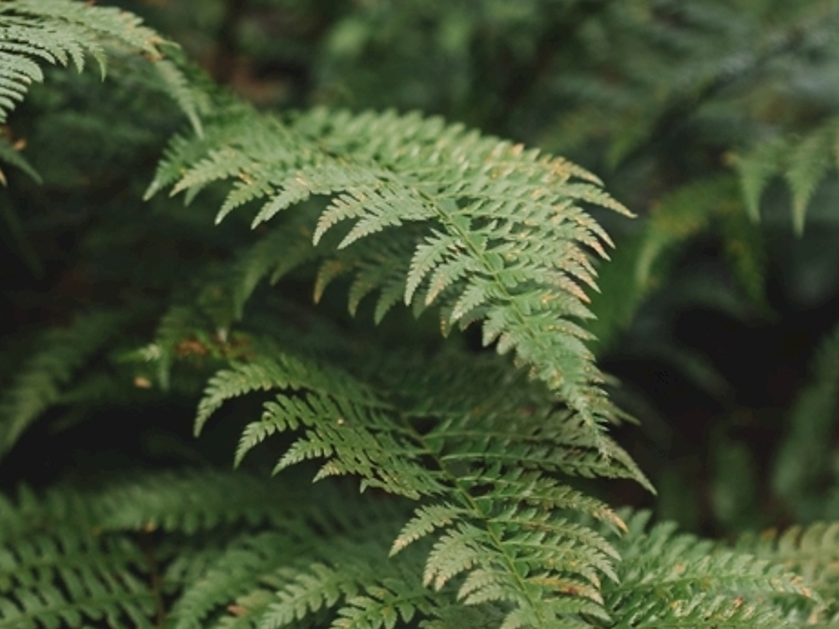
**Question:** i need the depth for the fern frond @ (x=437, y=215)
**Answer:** 54.3 cm

